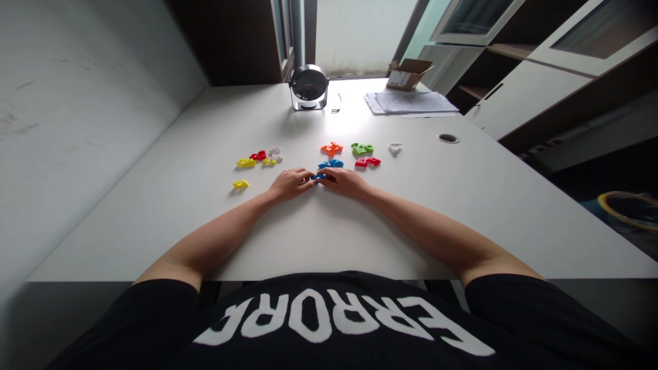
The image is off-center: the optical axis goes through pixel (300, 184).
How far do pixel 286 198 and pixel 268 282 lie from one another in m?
0.21

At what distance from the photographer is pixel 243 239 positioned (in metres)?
0.33

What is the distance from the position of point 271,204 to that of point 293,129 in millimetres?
419

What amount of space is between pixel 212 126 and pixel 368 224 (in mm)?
791

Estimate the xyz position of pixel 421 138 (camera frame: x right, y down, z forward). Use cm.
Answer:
(40.9, -20.4, 54.1)

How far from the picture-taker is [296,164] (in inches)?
19.61

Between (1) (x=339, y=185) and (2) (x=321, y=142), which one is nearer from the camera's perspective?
(1) (x=339, y=185)

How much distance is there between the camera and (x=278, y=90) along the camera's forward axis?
76.7 cm

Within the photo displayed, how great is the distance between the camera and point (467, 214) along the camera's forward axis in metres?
0.40

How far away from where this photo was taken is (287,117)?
0.68 meters

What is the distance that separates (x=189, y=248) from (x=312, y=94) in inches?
30.00

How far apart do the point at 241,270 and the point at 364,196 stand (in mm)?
320

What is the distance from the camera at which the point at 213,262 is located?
0.30 m

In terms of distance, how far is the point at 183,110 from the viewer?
2.421ft

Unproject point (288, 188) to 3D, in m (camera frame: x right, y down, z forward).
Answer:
(-0.028, 0.015, 0.382)

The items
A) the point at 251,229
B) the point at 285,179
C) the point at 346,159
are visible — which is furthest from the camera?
the point at 346,159

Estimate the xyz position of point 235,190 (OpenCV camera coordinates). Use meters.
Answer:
(-0.181, 0.025, 0.449)

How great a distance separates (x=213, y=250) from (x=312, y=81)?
766 millimetres

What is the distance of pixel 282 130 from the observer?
61.7 centimetres

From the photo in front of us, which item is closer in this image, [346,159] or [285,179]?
[285,179]

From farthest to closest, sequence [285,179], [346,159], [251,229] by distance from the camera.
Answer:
[346,159] → [285,179] → [251,229]

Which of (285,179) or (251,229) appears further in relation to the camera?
(285,179)

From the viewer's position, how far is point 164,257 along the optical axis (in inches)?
10.82
